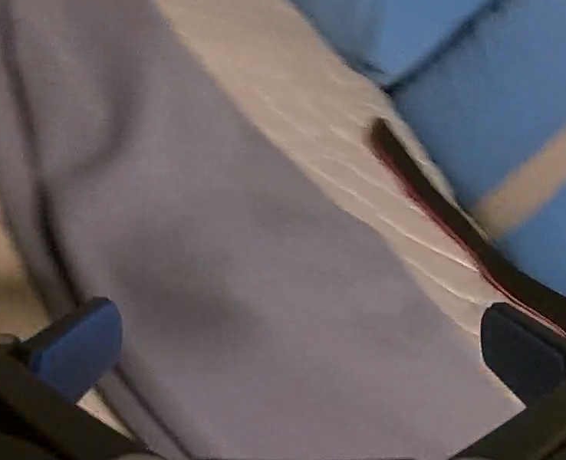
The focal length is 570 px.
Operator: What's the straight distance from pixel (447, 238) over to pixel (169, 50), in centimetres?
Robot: 32.7 centimetres
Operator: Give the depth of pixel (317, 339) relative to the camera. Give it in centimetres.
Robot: 28.1 centimetres
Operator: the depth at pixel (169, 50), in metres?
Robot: 0.348 metres
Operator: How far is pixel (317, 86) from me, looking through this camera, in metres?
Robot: 0.543 metres
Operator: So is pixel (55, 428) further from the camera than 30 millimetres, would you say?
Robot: yes
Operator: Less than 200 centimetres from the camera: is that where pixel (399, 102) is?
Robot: yes
